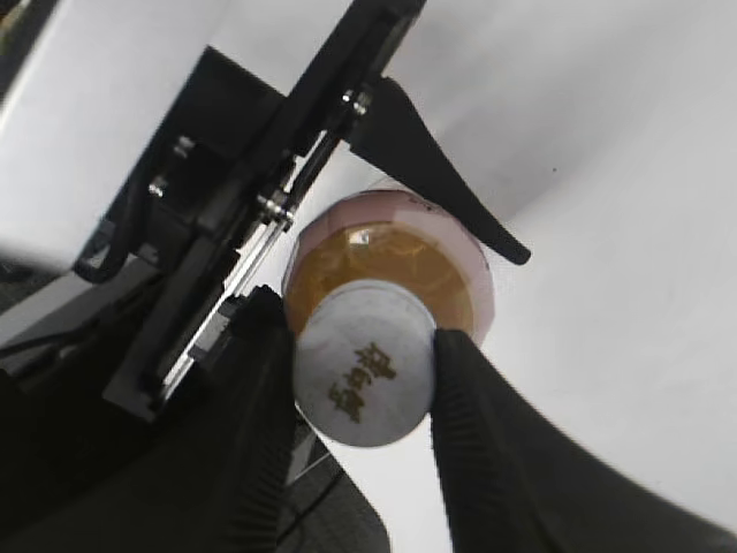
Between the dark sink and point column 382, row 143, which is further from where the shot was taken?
not in frame
From this vantage point, how far off is the cap in centimeters? Digits only.
10.8
Could you estimate how far point column 578, row 266 is from the camera in centimeters? Digits only.
31.5
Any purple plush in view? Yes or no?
no
